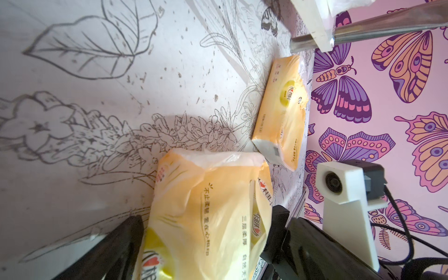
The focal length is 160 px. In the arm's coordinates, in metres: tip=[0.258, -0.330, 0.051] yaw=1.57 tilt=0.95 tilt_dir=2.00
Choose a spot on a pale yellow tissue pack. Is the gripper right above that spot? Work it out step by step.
Pale yellow tissue pack: pixel (277, 135)
Where the gripper would land: (177, 205)
Gap right in the image: about 0.119 m
Gap up in the image: about 0.041 m
Image right, in the arm's axes = (cos(yaw), sin(yaw)) = (cos(1.57), sin(1.57)) = (0.001, 1.000)
Image up, in the arm's axes = (-sin(yaw), cos(yaw)) = (-1.000, 0.001)
Move = gap right * image right + gap up * image up = 0.119 * (0.001, 1.000) + 0.041 * (-1.000, 0.001) = (-0.041, 0.119) m
Target = tip + move = (0.258, -0.330) + (-0.041, 0.119) = (0.217, -0.211) m
Length of the move = sqrt((-0.041)^2 + 0.119^2) = 0.126 m
Lined up (within 0.02 m)? 0.126 >= 0.02, so no
